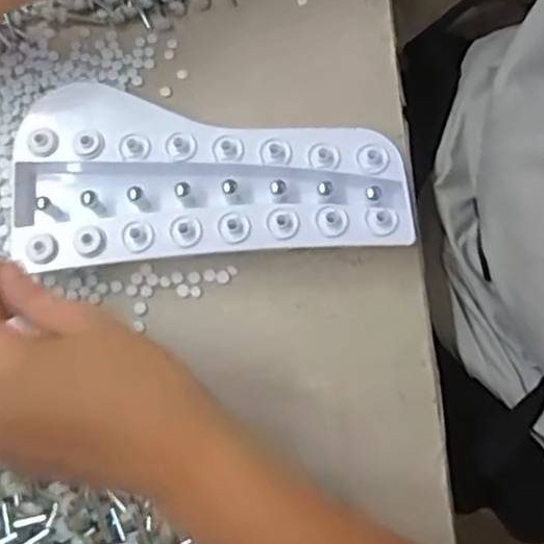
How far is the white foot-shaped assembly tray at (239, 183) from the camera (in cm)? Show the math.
Endpoints: (12, 181), (401, 153)
Real size ≈ 23.1 cm
Size in pixels = √((401 - 12)² + (181 - 153)²) = 390 px
Focal length ≈ 660 px
Depth = focal length × real size / size in pixels = 660 × 23.1 / 390 = 39.1 cm
